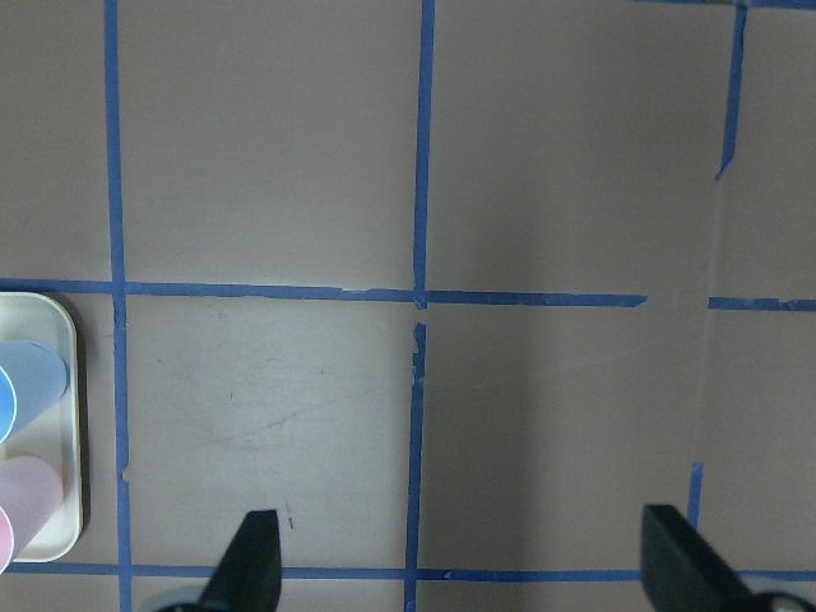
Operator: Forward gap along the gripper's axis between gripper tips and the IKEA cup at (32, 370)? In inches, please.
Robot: 10.1 inches
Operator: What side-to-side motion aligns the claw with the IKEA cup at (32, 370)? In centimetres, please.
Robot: 28.0 centimetres left
